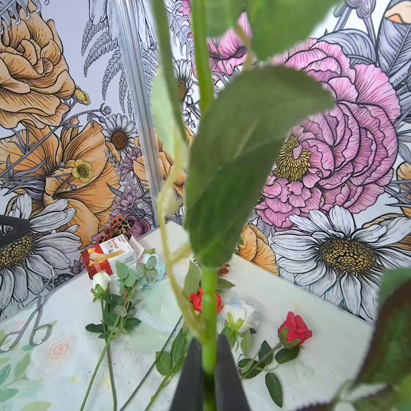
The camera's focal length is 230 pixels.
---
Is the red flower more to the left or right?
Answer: right
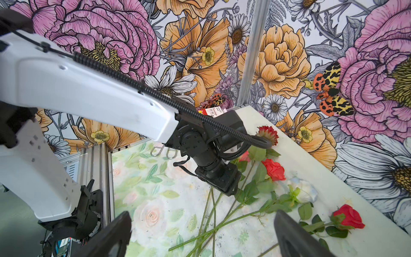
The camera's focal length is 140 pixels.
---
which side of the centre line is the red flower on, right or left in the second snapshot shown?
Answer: right
